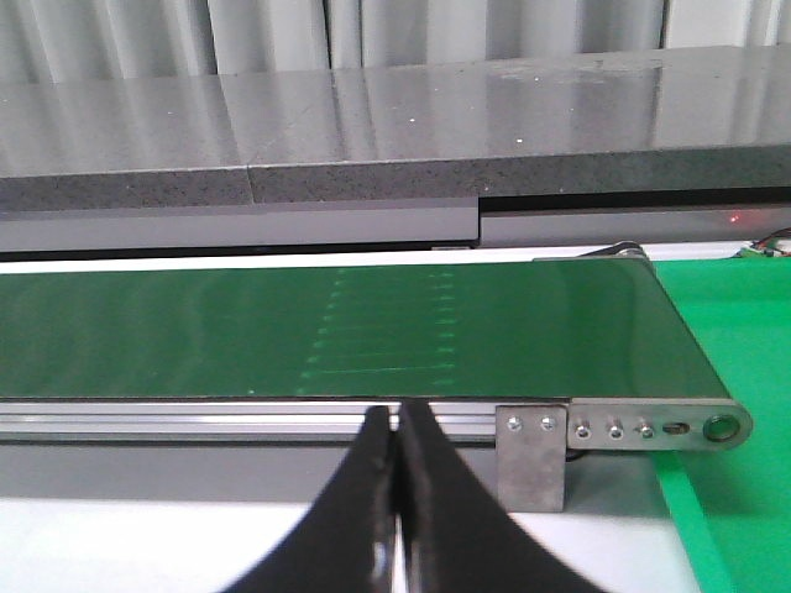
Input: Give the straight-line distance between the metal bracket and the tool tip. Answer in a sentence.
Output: Measured at the fingertips, my distance to the metal bracket is 19.6 cm.
